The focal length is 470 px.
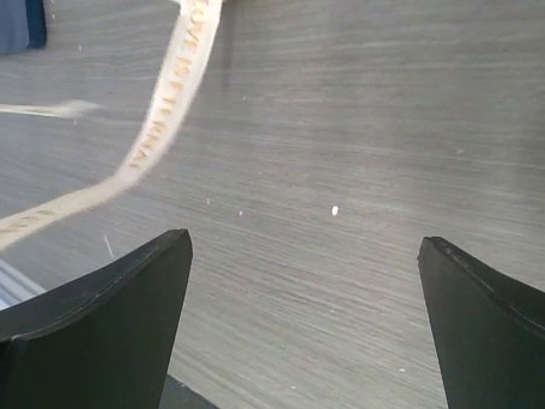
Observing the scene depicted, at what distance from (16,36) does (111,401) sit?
0.528 metres

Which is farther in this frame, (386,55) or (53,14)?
(53,14)

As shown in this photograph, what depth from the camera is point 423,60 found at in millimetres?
215

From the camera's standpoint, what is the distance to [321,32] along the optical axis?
0.827ft

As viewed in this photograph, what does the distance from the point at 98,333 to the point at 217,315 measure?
11.11 inches

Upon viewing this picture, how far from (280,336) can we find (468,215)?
162mm

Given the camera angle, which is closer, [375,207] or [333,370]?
[375,207]

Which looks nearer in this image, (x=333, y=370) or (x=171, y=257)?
(x=171, y=257)

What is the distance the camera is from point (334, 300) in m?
0.283

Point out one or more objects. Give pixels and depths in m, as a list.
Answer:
- bench (405, 83): 0.224 m

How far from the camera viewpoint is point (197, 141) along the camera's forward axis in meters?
0.344

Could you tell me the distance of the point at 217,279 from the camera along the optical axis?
14.14 inches

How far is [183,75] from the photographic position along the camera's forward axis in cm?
34.0

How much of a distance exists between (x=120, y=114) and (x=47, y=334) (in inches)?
14.20

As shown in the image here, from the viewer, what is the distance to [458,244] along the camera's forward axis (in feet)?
0.725

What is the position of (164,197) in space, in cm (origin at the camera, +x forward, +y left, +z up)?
(38.7, 8.6, 0.6)

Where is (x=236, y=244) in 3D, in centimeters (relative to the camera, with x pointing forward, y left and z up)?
(33.6, 2.5, -2.8)

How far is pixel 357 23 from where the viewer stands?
0.773 ft
